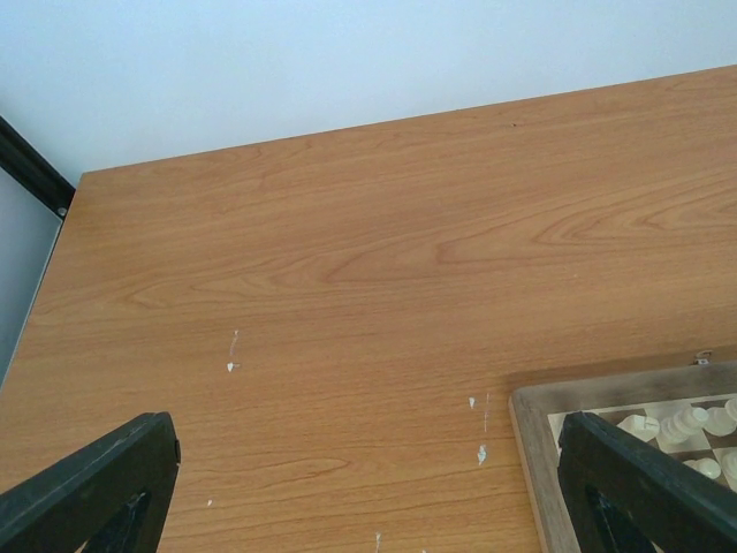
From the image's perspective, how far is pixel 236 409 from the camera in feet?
1.219

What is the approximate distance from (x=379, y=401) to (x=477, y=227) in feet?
0.625

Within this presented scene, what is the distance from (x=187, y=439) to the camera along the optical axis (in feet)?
1.194

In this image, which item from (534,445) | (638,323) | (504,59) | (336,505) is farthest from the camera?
(504,59)

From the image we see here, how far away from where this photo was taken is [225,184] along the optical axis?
514 mm

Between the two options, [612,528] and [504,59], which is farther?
[504,59]

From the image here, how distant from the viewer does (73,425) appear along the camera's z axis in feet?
1.261

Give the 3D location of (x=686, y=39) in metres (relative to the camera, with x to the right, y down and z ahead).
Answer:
(0.340, -0.251, 0.470)

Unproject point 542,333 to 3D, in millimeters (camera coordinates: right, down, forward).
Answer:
(146, 45, 368)

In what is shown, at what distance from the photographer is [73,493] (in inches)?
2.50

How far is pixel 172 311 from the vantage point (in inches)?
17.04

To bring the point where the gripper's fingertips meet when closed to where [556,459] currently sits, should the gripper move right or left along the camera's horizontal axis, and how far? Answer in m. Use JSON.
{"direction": "right", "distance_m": 0.127}

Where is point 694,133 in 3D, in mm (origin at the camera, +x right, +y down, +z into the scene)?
(338, -149, 455)

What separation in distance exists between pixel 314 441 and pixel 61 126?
0.458 m

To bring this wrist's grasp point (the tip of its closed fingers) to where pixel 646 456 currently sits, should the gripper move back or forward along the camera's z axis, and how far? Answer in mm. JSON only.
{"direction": "back", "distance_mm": 26}

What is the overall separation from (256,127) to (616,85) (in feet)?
1.368

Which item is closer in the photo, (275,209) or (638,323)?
(638,323)

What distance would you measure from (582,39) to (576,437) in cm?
50.2

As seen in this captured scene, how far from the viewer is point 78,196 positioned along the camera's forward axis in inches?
21.34

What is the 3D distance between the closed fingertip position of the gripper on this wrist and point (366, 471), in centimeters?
26.1

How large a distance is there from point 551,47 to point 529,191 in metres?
0.160

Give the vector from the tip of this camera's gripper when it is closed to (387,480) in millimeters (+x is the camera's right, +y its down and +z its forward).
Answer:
(16, 113, 232)

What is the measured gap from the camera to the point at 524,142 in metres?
0.482

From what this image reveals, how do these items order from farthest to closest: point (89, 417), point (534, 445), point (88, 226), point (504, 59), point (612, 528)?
point (88, 226) → point (504, 59) → point (89, 417) → point (534, 445) → point (612, 528)

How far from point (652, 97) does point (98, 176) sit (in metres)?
0.656

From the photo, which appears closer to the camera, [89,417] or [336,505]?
[336,505]

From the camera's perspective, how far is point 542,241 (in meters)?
0.414
